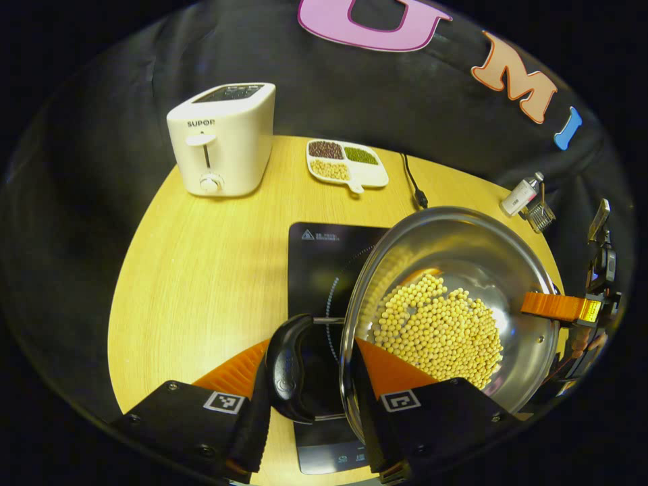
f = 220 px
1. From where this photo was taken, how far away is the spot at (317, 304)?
Estimated at 196 millimeters.
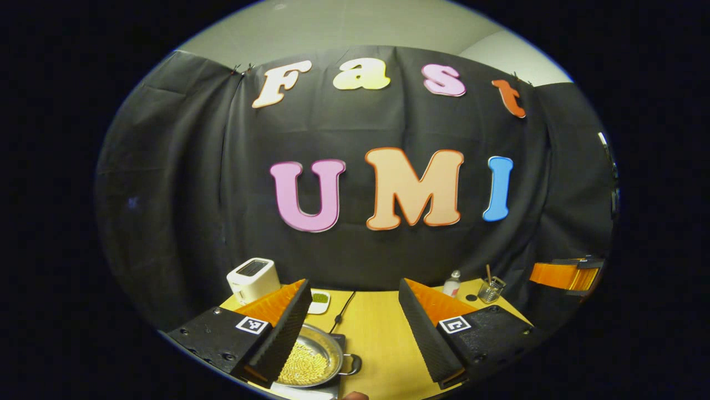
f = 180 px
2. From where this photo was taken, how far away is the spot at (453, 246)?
Estimated at 601 millimeters.
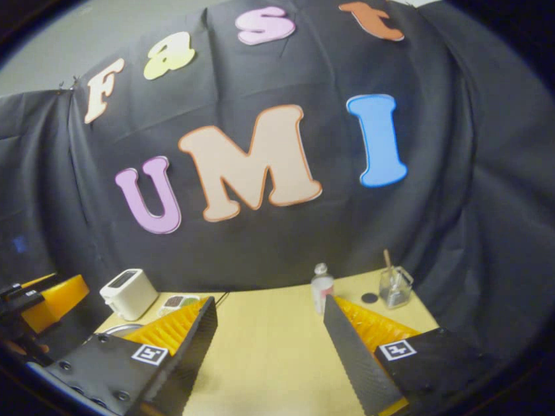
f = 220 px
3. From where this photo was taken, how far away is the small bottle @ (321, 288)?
Estimated at 512 millimeters.
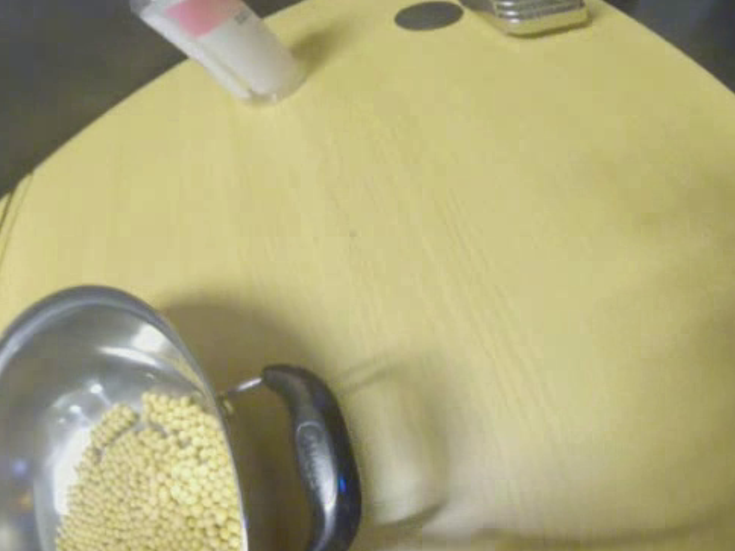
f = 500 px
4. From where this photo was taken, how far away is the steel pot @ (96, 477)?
Estimated at 264 millimeters.
